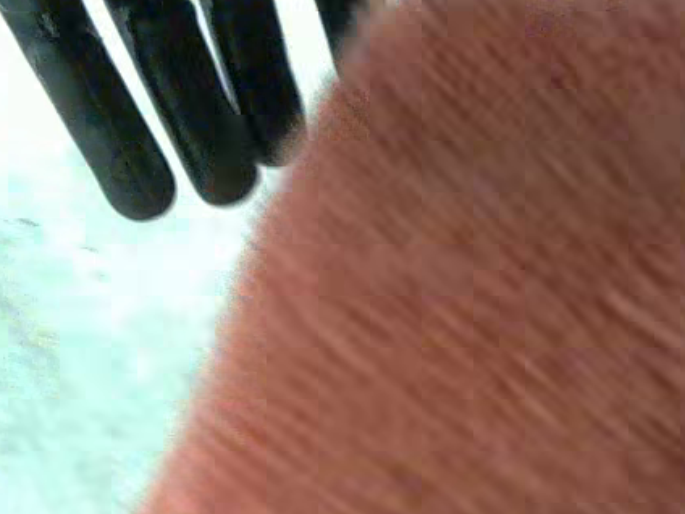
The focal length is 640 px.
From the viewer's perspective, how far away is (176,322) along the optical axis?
639 millimetres

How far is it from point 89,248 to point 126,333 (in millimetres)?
91

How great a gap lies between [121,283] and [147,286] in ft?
0.08

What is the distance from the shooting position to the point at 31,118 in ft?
1.98

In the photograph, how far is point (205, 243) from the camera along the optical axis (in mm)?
675

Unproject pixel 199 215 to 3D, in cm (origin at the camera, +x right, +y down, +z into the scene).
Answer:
(-15.4, -4.5, 67.7)

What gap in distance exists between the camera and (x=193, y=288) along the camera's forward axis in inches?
25.82

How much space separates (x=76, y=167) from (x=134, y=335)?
177mm

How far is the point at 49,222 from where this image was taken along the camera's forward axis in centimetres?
59.3

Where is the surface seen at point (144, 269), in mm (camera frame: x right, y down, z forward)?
(-199, 12, 633)

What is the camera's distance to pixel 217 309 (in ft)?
2.18

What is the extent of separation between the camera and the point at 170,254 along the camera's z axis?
65.1 cm

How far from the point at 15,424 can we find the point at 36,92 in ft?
1.04

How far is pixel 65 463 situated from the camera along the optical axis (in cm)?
55.7
